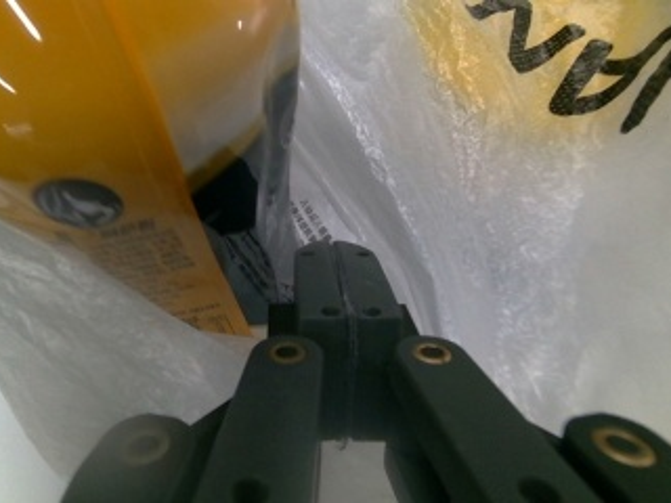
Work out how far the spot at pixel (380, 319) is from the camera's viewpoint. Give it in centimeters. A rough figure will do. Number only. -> 8
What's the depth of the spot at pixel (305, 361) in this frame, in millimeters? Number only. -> 69
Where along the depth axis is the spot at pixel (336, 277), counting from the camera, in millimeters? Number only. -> 93
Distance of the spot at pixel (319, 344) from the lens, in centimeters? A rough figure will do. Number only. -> 8
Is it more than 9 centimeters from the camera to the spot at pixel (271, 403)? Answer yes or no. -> no
